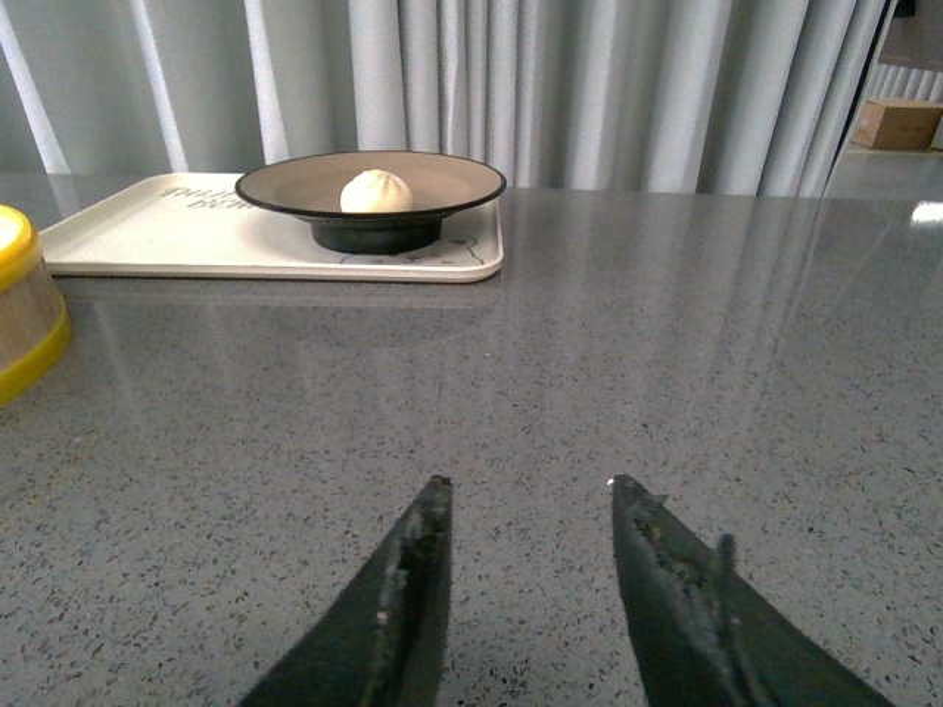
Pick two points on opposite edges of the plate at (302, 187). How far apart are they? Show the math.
True size ≈ 17.5 cm
Opposite edges: (249, 202), (484, 202)
Size in the image = 484 - 249 = 235 px
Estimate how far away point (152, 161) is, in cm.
73.0
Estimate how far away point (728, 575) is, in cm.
7.4
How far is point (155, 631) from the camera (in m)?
0.19
